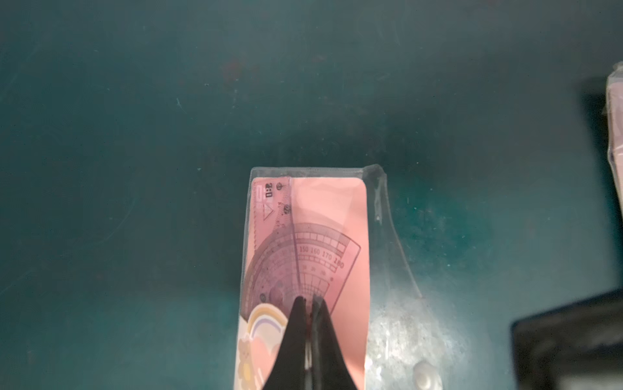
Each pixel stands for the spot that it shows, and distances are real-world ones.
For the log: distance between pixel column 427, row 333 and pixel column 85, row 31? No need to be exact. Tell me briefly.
Just about 296 mm.

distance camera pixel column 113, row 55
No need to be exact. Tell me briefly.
About 148 mm.

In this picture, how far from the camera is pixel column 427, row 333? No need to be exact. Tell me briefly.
Close to 138 mm.

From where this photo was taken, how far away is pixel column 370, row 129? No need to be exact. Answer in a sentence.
It's roughly 149 mm from the lens.

